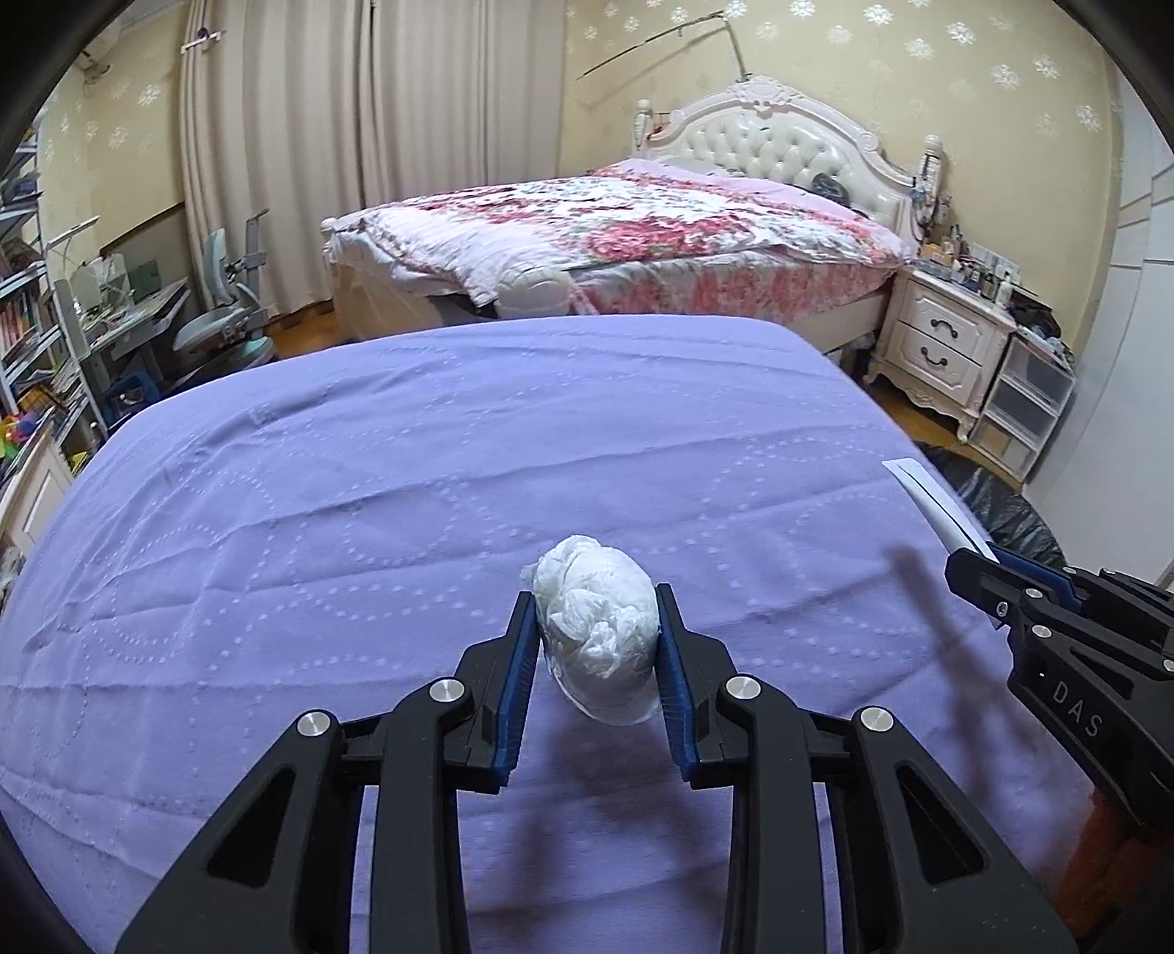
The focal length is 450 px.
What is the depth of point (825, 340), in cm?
121.8
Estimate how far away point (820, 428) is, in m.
0.260
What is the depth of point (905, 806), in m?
0.043
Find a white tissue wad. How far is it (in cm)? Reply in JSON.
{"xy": [593, 594], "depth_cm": 10.3}
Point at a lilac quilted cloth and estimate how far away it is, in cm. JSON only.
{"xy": [291, 538], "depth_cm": 18.9}
